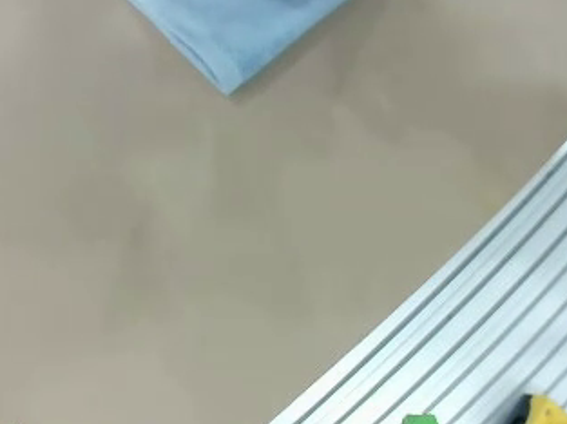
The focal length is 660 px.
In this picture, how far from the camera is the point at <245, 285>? 537 millimetres
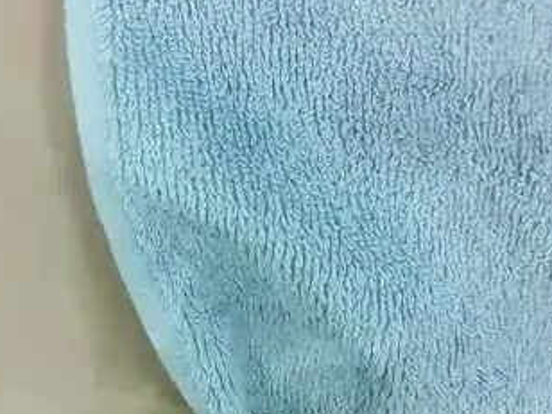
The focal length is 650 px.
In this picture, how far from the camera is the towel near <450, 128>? 121 millimetres
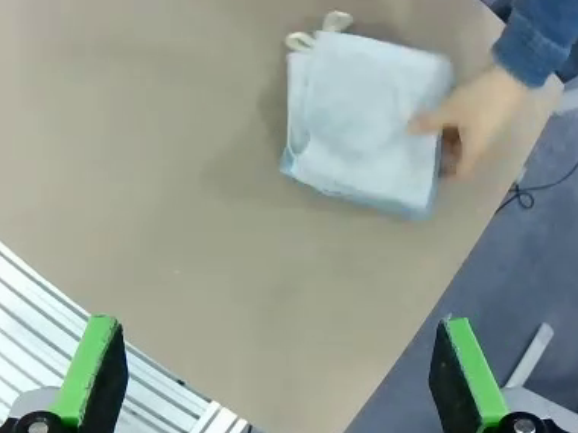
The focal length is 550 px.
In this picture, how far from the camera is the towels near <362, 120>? 574 millimetres
